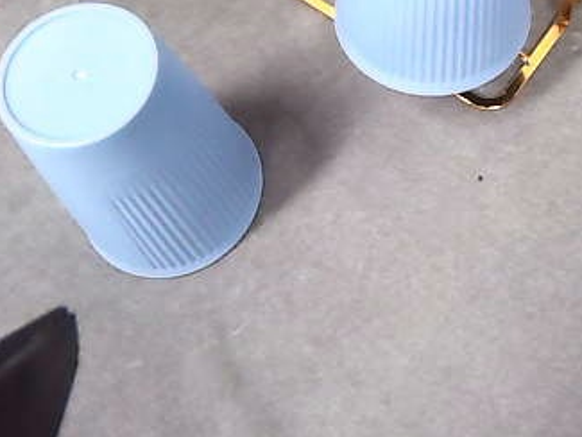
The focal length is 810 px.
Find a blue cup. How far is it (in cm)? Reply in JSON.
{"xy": [115, 122], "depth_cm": 26.0}
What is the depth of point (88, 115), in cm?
26.2
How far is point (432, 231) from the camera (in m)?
0.35
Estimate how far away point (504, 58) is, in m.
0.30
